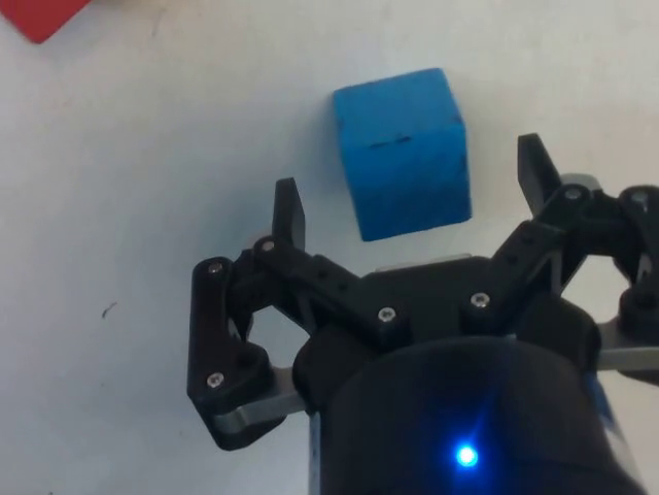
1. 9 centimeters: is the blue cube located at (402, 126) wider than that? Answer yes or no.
No.
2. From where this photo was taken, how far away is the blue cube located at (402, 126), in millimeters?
~247 millimeters.
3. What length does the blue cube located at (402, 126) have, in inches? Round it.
~3 inches.
